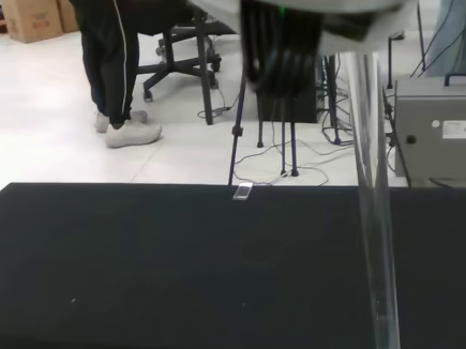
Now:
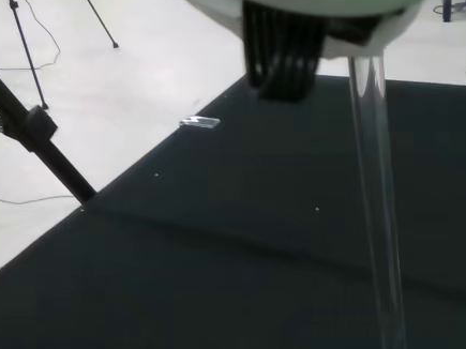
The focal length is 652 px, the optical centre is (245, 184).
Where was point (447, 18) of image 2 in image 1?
[209, 121]
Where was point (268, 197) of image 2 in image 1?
[29, 295]
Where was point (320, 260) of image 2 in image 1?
[76, 343]
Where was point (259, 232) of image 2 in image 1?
[20, 328]
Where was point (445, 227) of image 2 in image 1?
[179, 300]
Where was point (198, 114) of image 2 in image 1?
out of view
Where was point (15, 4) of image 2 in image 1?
out of view
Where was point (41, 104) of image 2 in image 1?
out of view
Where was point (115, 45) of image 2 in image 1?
out of view
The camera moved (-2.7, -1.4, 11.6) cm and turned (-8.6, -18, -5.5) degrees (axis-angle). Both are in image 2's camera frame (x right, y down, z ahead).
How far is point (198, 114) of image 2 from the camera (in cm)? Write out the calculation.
In image 1: out of view, so can't triangulate
Estimated depth ≈ 77.7 cm
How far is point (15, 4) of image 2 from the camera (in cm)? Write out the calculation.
In image 1: out of view, so can't triangulate
Estimated depth ≈ 277.7 cm
